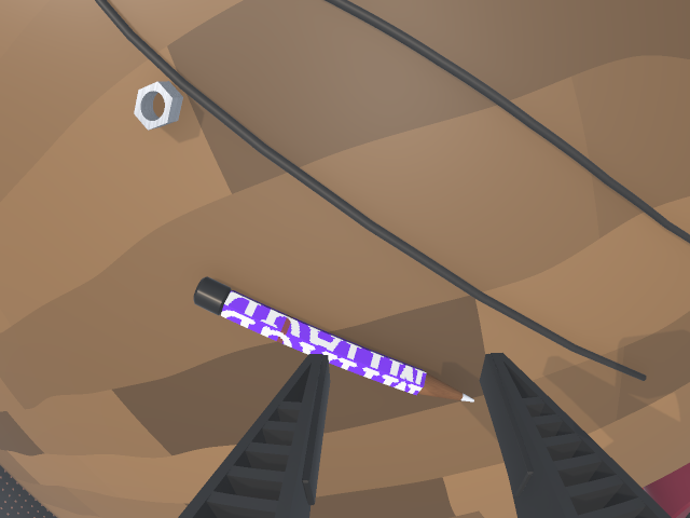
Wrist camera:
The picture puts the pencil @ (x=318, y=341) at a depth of 12.0 centimeters.
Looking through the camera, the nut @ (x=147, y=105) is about 9.7 centimeters away.
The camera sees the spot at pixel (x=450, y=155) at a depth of 9.9 centimeters.
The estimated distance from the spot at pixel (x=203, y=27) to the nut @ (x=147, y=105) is 2.9 centimeters.
